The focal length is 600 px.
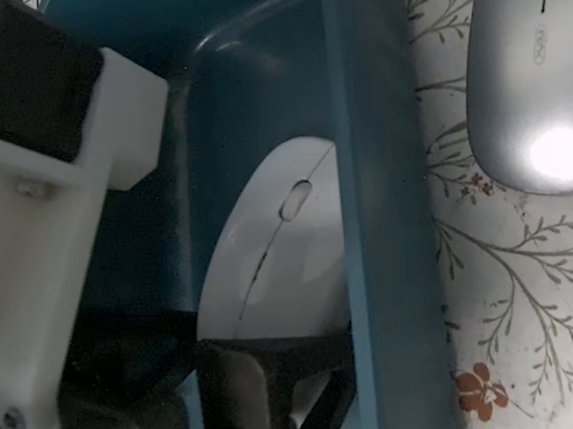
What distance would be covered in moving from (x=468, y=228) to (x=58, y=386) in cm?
12.9

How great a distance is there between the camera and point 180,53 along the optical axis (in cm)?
31.6

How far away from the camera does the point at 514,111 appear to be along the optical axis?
0.179 meters

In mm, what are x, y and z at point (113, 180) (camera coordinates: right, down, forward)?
(-43, -9, 184)

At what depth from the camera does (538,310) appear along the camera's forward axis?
0.618 ft

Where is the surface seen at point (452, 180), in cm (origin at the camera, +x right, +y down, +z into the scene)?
(6.2, -1.2, 21.8)

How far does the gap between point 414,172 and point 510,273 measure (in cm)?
4.7

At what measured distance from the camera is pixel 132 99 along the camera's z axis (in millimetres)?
174

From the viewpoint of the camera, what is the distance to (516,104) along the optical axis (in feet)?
0.585

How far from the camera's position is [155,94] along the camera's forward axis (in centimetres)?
17.8

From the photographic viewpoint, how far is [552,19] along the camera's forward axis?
170 millimetres

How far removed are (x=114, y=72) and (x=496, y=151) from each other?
0.363ft

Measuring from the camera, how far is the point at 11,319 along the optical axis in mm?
178

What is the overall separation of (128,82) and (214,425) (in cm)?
8.6

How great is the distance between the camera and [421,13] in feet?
0.769

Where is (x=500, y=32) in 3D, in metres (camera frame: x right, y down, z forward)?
(0.069, -0.056, 0.182)
